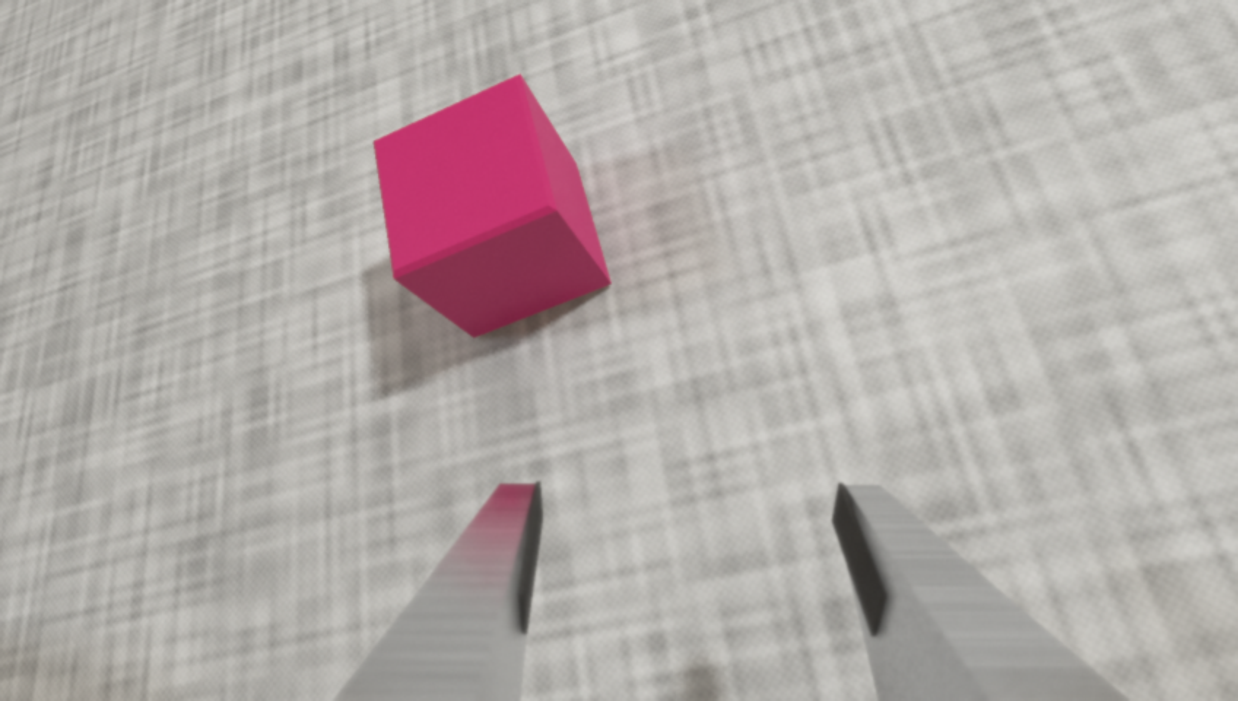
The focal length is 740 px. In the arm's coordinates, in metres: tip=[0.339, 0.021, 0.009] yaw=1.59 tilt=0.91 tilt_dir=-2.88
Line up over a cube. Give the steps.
Cube: pixel (488, 211)
Spot straight below the gripper: (747, 543)
Offset right in the picture ≈ -0.051 m
Offset up in the picture ≈ 0.073 m
Picture right, in the arm's axes = (cos(yaw), sin(yaw)) = (cos(1.59), sin(1.59)) = (-0.019, 1.000)
Picture up, in the arm's axes = (-sin(yaw), cos(yaw)) = (-1.000, -0.019)
Move = offset right · picture right + offset up · picture up = -0.051 · (-0.019, 1.000) + 0.073 · (-1.000, -0.019) = (-0.072, -0.052) m
Target = tip + move = (0.339, 0.021) + (-0.072, -0.052) = (0.267, -0.031) m
Length of the move = √((-0.072)² + (-0.052)²) = 0.089 m
Lined up before the move (within 0.02 m)? 0.089 ≥ 0.02, so no
